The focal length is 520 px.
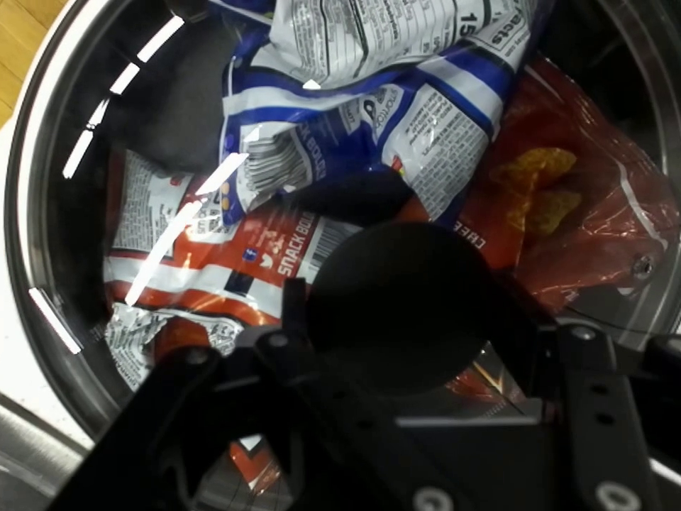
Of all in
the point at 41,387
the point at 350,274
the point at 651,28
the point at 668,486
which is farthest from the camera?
the point at 41,387

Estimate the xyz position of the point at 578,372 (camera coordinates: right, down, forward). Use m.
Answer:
(0.046, 0.023, 0.105)

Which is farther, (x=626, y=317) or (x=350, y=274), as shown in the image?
(x=626, y=317)

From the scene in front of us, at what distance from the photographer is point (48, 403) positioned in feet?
0.96

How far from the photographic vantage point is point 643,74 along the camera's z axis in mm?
216

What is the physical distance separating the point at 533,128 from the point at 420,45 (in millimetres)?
71

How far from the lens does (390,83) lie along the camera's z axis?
0.20 meters

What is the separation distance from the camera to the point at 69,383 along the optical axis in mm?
210

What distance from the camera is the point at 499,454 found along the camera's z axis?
0.300ft

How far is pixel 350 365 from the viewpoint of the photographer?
15.7cm

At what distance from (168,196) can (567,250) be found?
17.3 centimetres

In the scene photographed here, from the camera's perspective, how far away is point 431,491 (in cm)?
7.2

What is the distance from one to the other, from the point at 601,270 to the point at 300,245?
5.12 inches

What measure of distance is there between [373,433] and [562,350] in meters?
0.06

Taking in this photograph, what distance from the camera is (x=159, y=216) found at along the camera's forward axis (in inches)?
8.51

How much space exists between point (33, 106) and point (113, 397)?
0.406 feet

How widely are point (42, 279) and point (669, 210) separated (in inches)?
10.18

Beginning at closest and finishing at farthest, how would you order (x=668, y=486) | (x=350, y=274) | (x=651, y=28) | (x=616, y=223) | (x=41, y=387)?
(x=668, y=486) < (x=350, y=274) < (x=651, y=28) < (x=616, y=223) < (x=41, y=387)

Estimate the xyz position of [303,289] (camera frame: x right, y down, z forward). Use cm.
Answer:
(-1.1, 1.0, 15.3)

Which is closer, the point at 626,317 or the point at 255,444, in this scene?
the point at 255,444

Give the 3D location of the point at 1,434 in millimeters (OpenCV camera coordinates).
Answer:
(-202, 107, 296)

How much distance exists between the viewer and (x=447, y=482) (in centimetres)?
7.5

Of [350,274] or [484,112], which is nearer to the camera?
[350,274]
